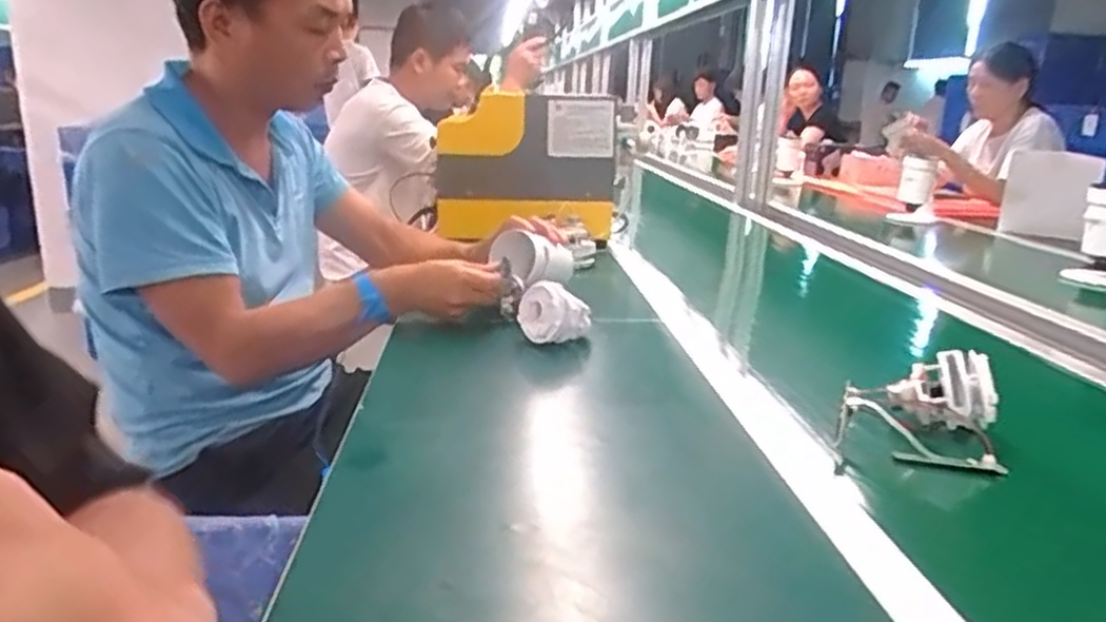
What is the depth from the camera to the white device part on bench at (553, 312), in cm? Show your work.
Edges: (516, 315), (591, 315)
Physical size parallel to the image plane ≈ 8.6 cm
Size in pixels = 591 − 516 = 75 px
Focal length ≈ 770 px
Distance = focal length × physical size ÷ size in pixels = 770 × 8.6 ÷ 75 = 88.3 cm
